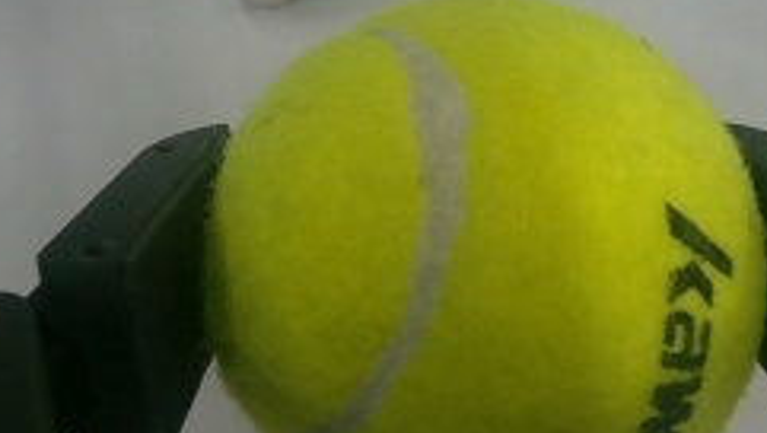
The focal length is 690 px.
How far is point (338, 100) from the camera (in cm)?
7.5
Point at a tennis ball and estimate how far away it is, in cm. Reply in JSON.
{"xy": [488, 269], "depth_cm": 6.5}
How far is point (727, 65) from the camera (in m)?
0.180
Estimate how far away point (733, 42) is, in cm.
18.1
